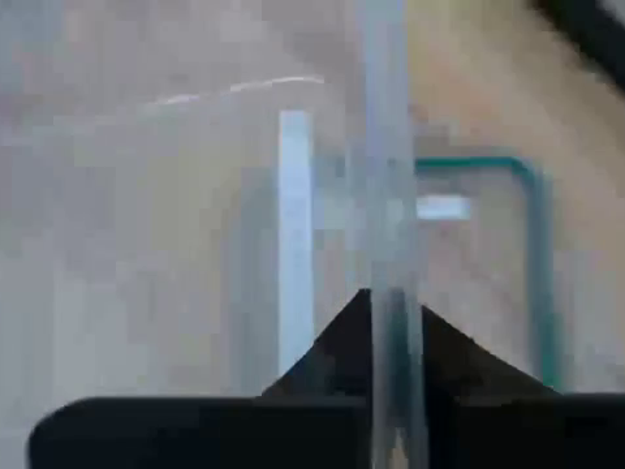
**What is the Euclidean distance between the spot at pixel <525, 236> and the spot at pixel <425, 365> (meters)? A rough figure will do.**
I'd say 0.23 m.

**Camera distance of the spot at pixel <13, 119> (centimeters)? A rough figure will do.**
Around 30 cm.

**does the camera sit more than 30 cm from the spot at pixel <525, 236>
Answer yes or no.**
no

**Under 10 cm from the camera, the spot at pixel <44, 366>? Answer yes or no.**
no

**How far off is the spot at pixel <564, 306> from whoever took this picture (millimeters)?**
I'd say 253 mm.

